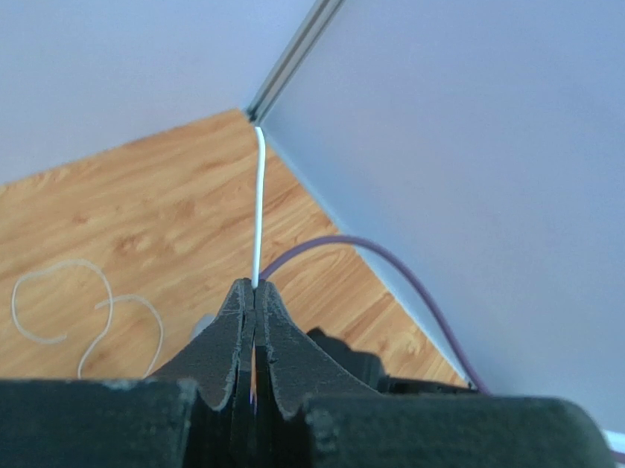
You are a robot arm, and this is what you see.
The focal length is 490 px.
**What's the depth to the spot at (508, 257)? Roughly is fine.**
81 cm

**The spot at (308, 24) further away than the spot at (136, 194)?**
yes

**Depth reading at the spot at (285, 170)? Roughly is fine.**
90 cm

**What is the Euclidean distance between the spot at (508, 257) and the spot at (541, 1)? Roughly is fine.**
37 cm

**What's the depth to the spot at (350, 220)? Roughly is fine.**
96 cm

